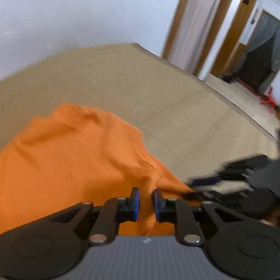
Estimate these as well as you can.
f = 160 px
**Is it the spot at pixel (229, 36) or the woven mat at pixel (146, 86) that's closer to the camera?**
the woven mat at pixel (146, 86)

**distance camera the orange T-shirt at pixel (60, 161)**
23.6 centimeters

**quick q: the spot at pixel (196, 100) under 60 centimeters from the cam? (yes/no)**
yes

